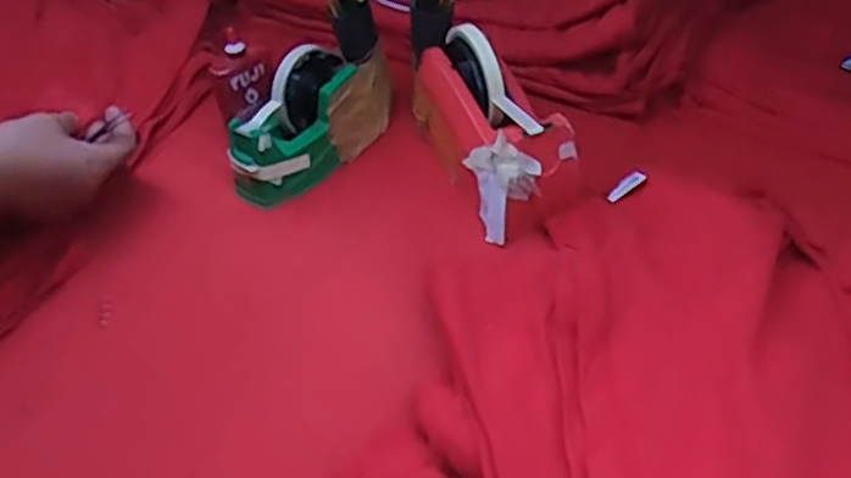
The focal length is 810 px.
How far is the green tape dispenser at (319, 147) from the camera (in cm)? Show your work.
Edges: (233, 184), (383, 54)
Physical size ~ 18.1 cm
Size in pixels = sqrt((383 - 233)**2 + (184 - 54)**2) = 198 px
Depth = focal length * physical size / size in pixels = 810 * 18.1 / 198 = 74.0 cm
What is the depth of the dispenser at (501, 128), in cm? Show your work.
Edges: (450, 27), (554, 213)
Physical size ~ 18.2 cm
Size in pixels = sqrt((554 - 450)**2 + (213 - 27)**2) = 213 px
Depth = focal length * physical size / size in pixels = 810 * 18.2 / 213 = 69.2 cm
